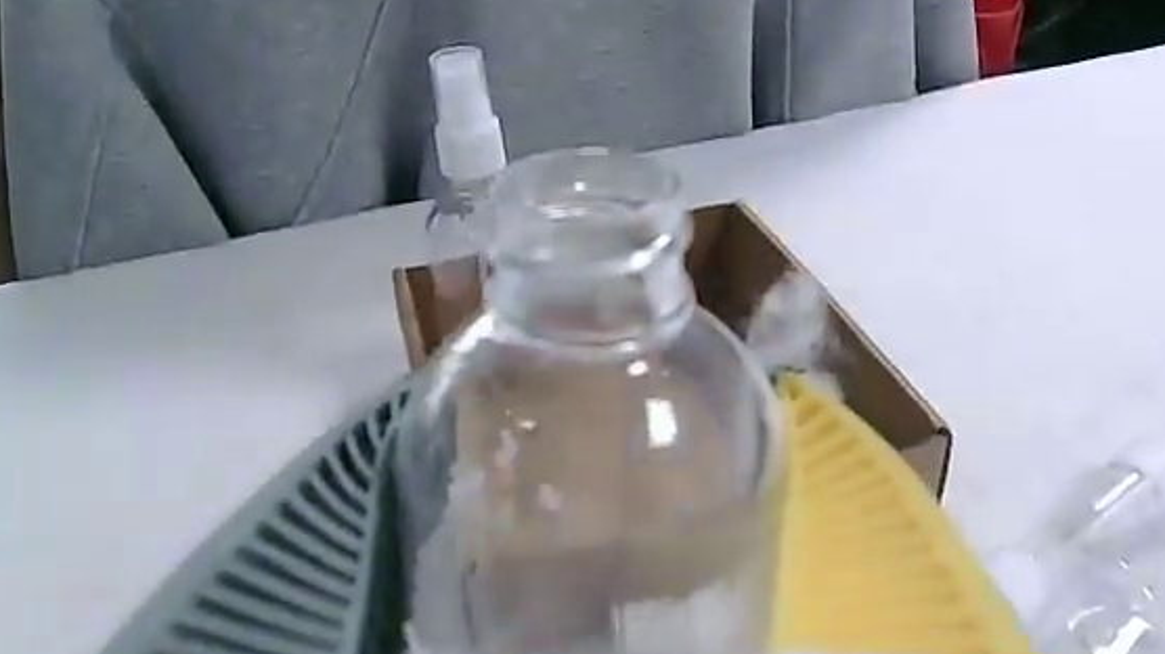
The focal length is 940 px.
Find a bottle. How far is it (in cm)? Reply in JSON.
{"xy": [589, 449], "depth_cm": 9.4}
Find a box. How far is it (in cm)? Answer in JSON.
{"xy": [738, 256], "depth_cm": 40.1}
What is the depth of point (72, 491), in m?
0.369
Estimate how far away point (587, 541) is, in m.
0.094
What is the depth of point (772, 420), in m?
0.103
